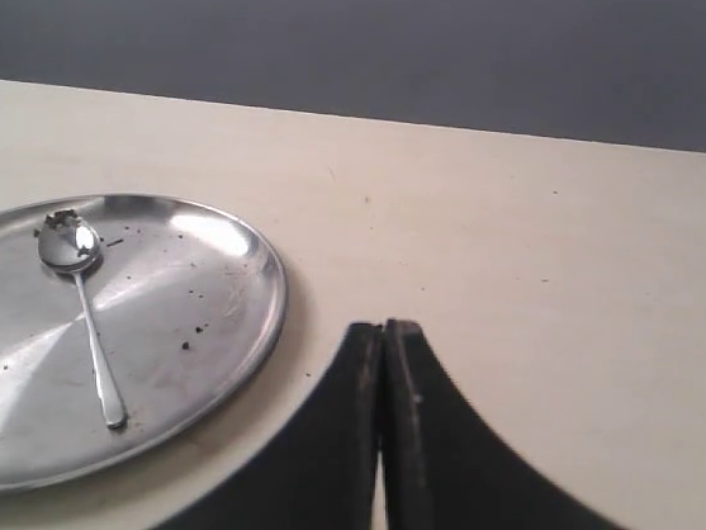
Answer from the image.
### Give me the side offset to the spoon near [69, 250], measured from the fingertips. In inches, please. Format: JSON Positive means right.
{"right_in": -8.5}

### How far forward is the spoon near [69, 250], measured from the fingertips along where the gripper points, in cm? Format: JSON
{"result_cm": 29.6}

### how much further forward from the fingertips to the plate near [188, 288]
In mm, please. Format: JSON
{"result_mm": 267}

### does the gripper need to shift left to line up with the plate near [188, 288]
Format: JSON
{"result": true}

